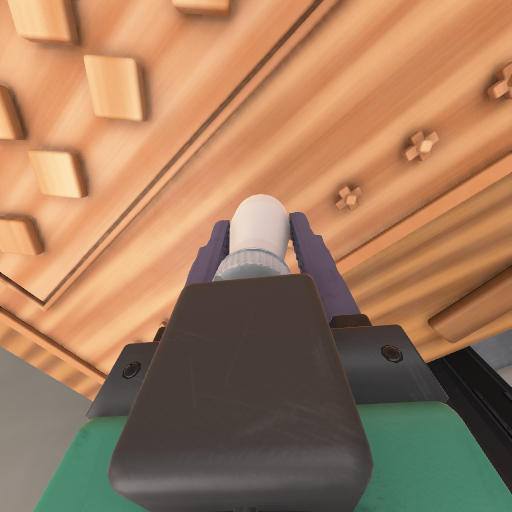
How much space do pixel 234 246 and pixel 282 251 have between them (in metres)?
0.025

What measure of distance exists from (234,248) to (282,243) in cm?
2.7

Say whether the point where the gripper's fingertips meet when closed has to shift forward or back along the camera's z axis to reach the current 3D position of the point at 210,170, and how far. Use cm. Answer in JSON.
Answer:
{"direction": "forward", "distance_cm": 6.5}

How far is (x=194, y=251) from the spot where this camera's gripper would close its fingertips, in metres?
0.135

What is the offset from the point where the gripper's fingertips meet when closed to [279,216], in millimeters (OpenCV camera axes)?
(12, -3, -27)

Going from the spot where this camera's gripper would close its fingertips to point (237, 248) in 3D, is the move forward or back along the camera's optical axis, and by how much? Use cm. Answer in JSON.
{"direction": "back", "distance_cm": 6.2}

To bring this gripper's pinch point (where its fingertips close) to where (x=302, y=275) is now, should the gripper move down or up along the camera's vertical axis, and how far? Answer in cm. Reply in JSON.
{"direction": "down", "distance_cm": 2.7}

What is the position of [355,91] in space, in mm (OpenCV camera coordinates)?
(88, -146, 196)

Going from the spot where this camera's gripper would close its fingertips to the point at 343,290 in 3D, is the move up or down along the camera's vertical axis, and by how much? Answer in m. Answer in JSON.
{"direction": "down", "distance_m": 0.036}

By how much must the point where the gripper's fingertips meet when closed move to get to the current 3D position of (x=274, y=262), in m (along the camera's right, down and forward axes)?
(0.004, 0.025, -0.082)

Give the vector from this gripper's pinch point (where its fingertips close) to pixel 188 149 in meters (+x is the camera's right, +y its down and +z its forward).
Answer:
(-0.070, -0.083, 0.051)

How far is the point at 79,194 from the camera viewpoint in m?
0.233

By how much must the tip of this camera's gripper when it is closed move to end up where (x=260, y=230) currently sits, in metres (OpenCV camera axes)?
(-0.001, 0.009, -0.051)

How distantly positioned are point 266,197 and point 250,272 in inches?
3.79

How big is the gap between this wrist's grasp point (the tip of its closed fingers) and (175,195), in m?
0.130

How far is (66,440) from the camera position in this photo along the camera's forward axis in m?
1.443

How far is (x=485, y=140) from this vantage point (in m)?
0.205

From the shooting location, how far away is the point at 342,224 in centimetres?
24.8

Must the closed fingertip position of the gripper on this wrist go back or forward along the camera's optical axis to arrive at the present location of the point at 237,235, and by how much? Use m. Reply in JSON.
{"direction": "back", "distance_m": 0.047}

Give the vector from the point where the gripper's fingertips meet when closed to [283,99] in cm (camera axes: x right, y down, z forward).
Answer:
(2.2, -12.1, 3.5)
